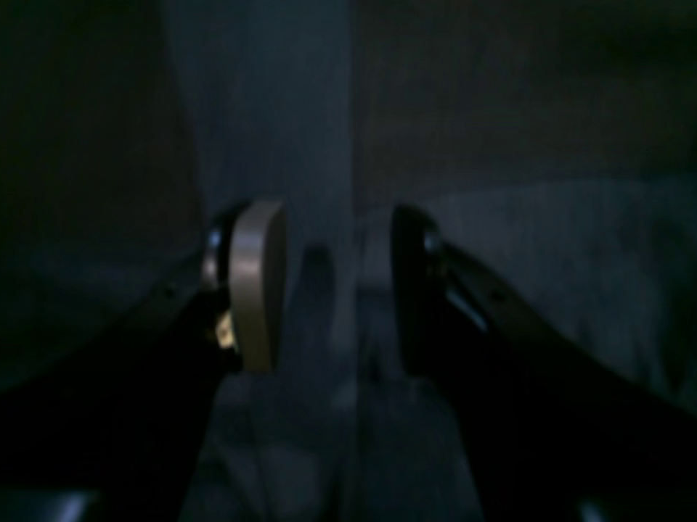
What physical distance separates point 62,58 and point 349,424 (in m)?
0.237

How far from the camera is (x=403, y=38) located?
18.6 centimetres

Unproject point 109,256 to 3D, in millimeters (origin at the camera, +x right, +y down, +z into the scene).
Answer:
(-125, -2, 203)

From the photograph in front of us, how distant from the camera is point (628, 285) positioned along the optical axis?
0.192 meters

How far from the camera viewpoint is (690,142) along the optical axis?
0.607 feet

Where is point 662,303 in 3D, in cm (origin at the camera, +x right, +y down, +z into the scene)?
(14.8, 2.0, 19.2)

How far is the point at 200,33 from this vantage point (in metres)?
0.189

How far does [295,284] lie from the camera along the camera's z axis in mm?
198

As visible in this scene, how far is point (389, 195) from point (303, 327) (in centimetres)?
7.8

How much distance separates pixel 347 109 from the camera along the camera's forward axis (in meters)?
0.190

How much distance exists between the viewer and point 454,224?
19.2cm

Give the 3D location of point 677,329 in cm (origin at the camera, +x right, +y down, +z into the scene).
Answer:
(15.6, 3.3, 19.3)

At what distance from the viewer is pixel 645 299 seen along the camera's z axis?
19.3 cm

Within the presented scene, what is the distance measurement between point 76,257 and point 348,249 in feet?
0.472

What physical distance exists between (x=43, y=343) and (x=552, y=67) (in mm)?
293

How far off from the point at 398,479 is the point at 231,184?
172 millimetres

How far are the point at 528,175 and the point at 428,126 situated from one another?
5.2cm

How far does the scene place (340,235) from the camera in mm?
196
